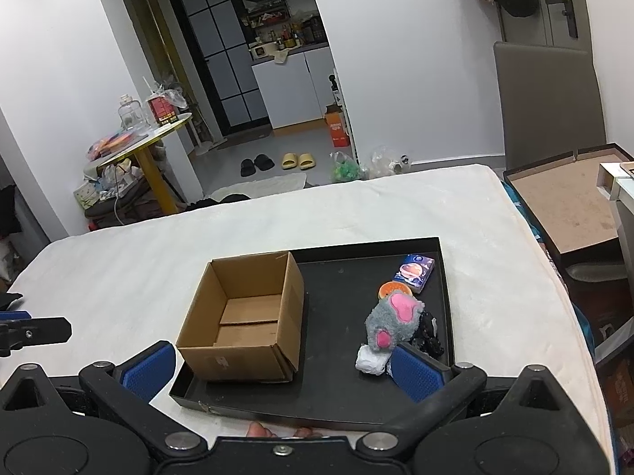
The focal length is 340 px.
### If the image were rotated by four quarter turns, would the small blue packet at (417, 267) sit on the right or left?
Right

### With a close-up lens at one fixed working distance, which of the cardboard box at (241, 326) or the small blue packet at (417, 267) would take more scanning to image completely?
The cardboard box

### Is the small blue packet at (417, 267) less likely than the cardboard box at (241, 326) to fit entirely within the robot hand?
No

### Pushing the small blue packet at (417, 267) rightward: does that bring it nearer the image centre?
No

